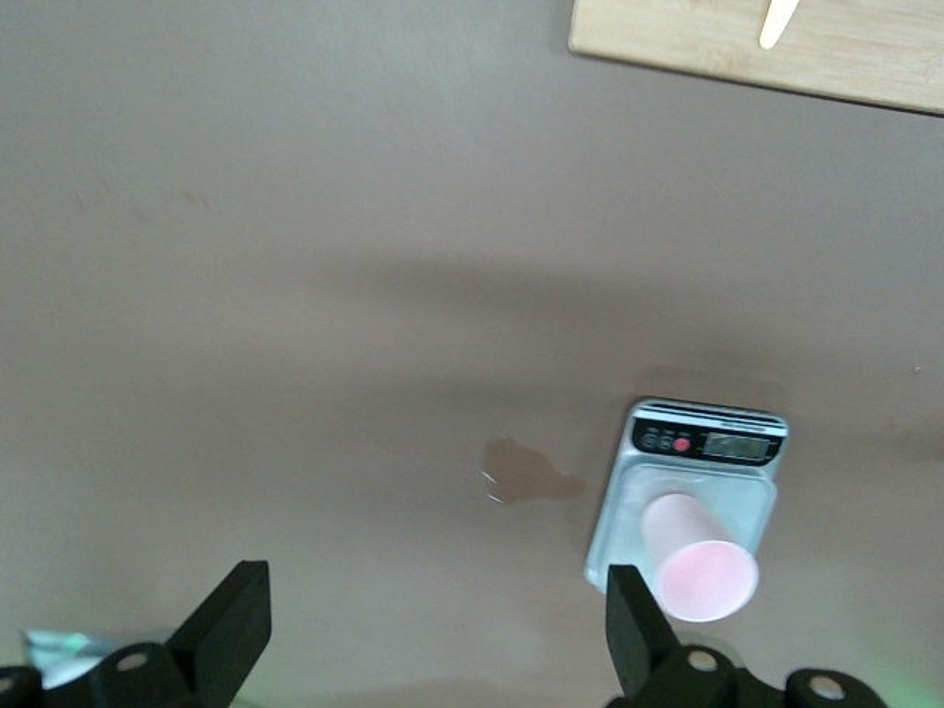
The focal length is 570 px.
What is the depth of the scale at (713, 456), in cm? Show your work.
Real size ≈ 15.2 cm
Edge pixels: (609, 485), (766, 523)
Apparent size = √((766 − 609)² + (523 − 485)²) = 162 px
Depth = focal length × real size / apparent size = 570 × 15.2 / 162 = 53.5 cm
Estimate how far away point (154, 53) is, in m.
0.40
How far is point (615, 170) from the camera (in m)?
0.44
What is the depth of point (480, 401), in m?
0.51
